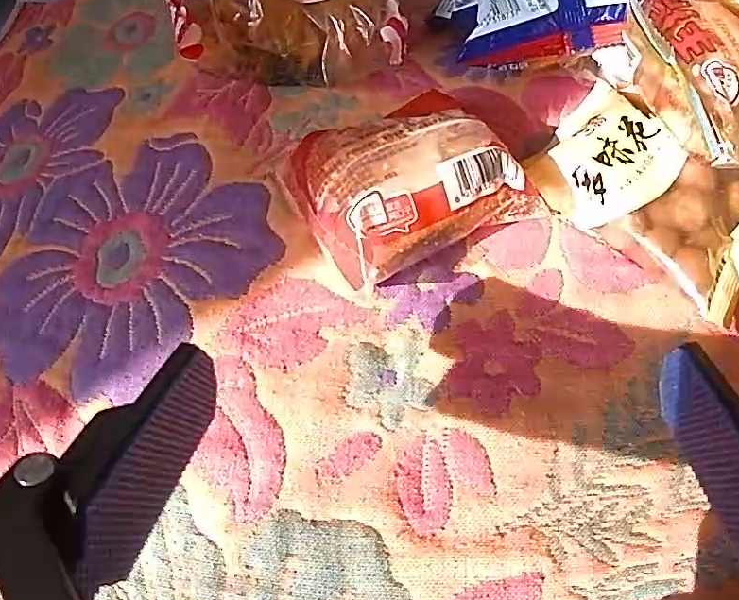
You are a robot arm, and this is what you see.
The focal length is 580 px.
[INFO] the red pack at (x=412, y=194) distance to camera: 16.3 centimeters
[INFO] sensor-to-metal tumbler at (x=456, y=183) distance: metal tumbler not visible
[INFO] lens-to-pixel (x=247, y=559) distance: 14.3 centimeters
